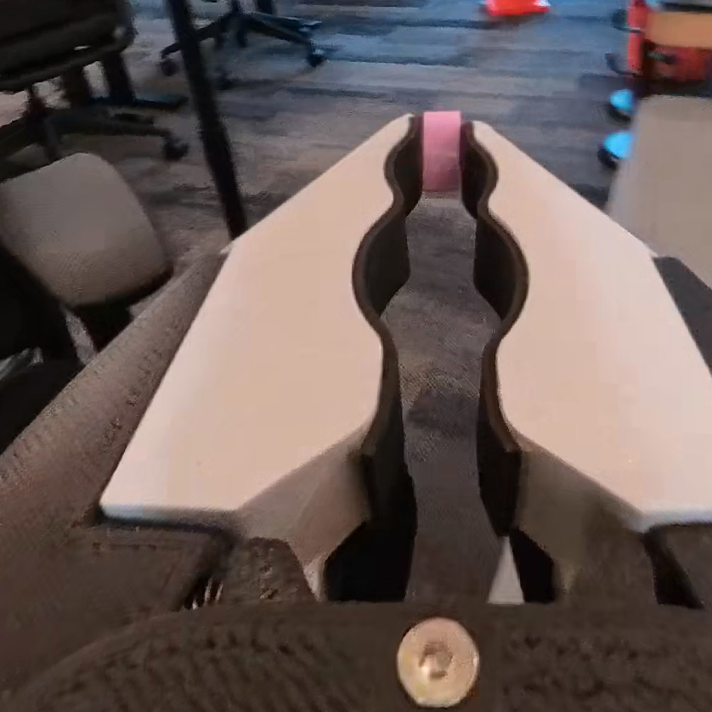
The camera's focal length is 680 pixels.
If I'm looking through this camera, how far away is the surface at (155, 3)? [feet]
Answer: about 12.0 feet
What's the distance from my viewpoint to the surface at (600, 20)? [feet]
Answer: about 9.1 feet
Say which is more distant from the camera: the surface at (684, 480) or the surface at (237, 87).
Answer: the surface at (237, 87)
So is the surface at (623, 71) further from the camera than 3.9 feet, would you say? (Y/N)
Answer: Y
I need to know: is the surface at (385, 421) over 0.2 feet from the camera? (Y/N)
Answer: Y
